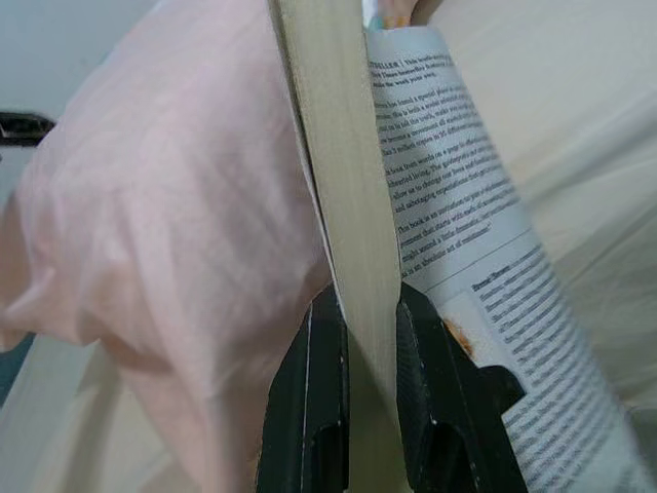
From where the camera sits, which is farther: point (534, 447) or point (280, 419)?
point (534, 447)

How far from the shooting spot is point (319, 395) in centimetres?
7.1

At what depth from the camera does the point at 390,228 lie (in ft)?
0.286

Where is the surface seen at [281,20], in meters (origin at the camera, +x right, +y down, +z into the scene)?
(-0.009, -0.044, 0.083)

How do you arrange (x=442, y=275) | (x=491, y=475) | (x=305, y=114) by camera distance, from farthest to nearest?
(x=442, y=275) → (x=305, y=114) → (x=491, y=475)

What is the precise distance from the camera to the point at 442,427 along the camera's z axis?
0.068 metres

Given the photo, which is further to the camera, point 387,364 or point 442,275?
point 442,275

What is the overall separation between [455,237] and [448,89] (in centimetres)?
6.1

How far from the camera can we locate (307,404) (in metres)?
0.070

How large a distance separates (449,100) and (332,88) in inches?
3.30

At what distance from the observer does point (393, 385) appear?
0.089 m

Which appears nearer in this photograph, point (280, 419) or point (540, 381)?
point (280, 419)

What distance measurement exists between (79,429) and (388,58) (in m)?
0.438

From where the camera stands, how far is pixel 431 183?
0.431 feet

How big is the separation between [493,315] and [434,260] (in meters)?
0.024

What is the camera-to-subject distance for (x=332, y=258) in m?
0.086

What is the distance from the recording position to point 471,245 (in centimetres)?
13.0

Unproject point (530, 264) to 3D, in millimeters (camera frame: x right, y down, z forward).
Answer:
(67, 8, 139)

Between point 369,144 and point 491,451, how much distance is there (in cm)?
5.9

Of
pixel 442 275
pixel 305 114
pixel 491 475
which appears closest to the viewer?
pixel 491 475

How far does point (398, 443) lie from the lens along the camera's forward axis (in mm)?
88

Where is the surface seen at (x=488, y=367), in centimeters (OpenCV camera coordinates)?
(4.4, 3.5, 11.6)
